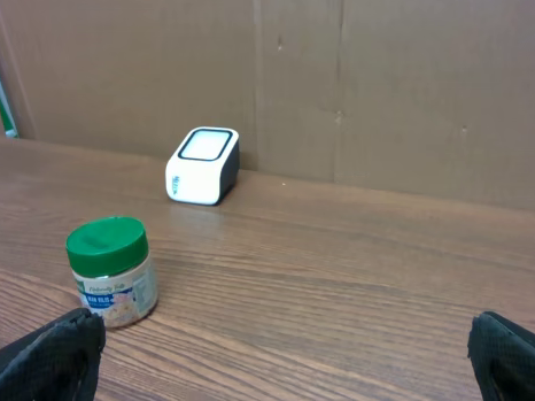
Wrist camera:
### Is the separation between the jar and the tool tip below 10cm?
No.

